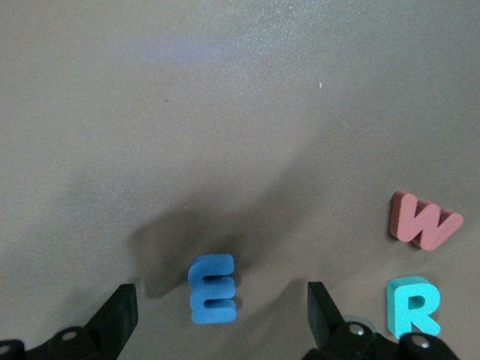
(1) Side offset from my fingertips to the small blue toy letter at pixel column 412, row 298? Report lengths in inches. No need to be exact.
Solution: right 4
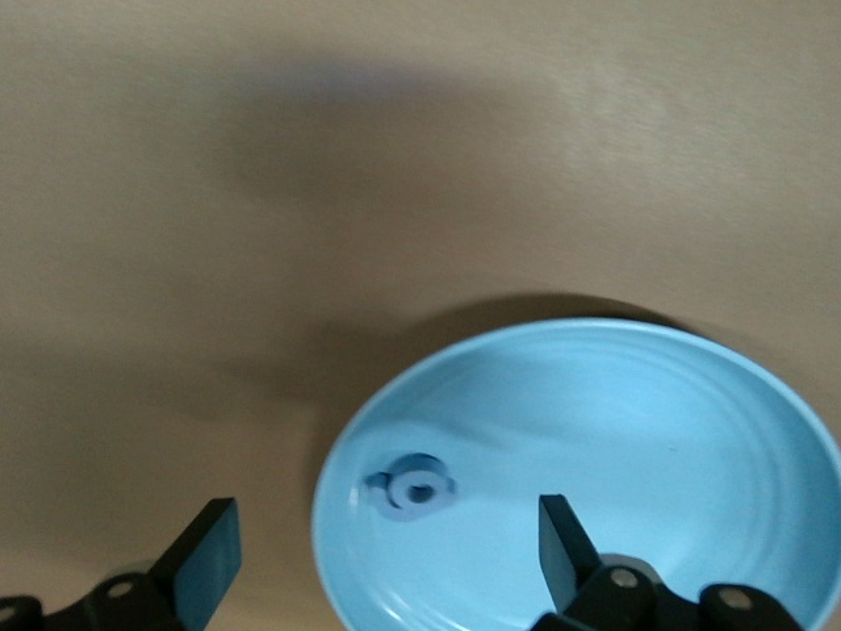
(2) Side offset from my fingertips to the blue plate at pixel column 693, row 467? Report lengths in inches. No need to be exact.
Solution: right 5
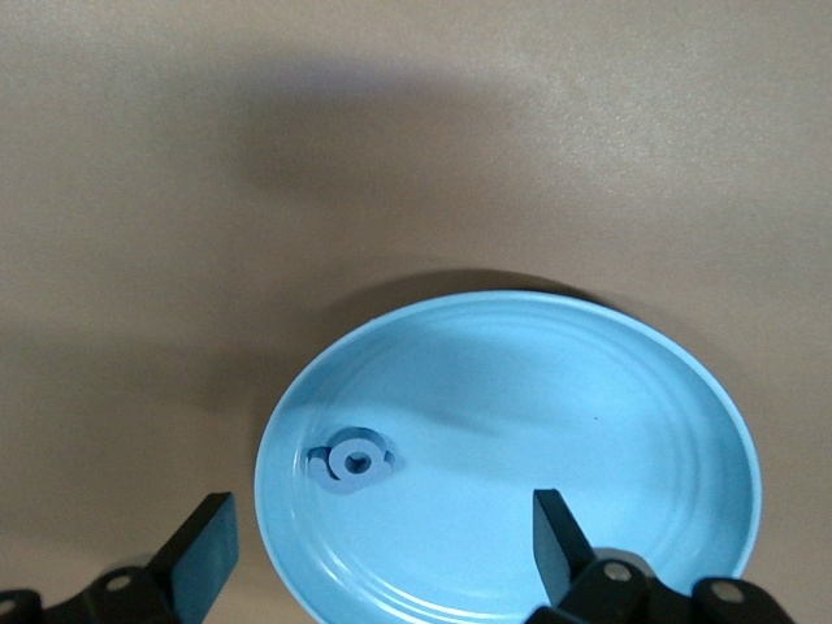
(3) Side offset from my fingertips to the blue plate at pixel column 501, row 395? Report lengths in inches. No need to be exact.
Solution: right 2
